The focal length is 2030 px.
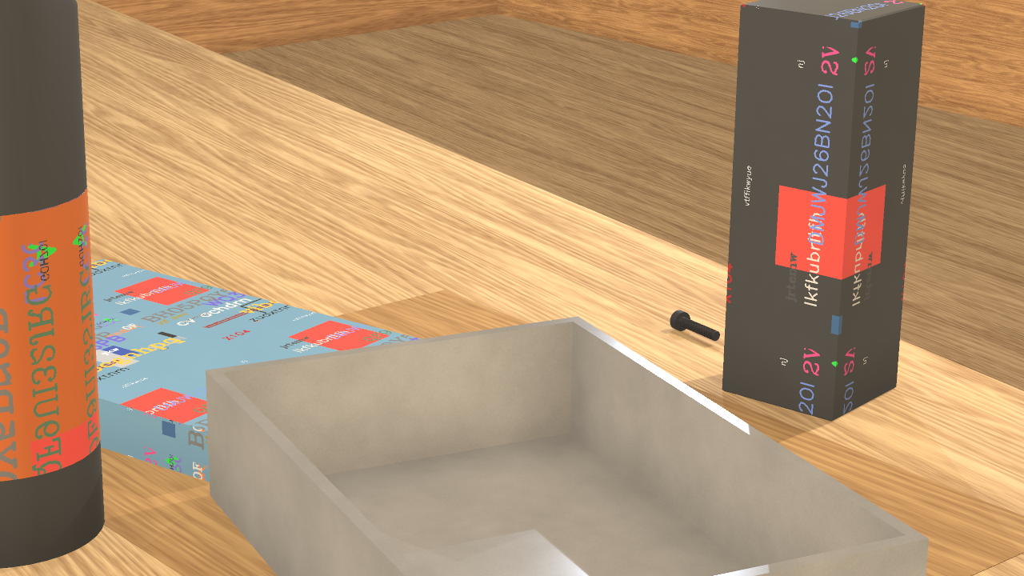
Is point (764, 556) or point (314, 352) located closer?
point (764, 556)

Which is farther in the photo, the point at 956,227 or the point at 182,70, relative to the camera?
the point at 956,227

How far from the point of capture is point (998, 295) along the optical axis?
3202 mm

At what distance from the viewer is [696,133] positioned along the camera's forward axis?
421.9 centimetres

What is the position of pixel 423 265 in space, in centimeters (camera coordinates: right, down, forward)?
(-5.6, -1.4, 128.8)

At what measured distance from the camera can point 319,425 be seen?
94.9cm

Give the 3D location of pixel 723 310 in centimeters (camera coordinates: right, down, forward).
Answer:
(12.6, 1.3, 121.1)

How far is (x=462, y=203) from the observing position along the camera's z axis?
142.8cm

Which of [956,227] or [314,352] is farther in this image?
[956,227]

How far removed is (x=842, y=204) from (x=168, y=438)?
0.35 meters

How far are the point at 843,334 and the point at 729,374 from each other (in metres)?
0.07

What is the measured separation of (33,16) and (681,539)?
0.35 metres

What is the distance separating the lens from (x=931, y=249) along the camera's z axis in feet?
11.29

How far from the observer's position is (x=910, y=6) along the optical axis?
101.6cm

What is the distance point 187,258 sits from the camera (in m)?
1.30

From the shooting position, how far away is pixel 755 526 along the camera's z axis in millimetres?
861

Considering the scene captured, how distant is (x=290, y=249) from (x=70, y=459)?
46.1cm
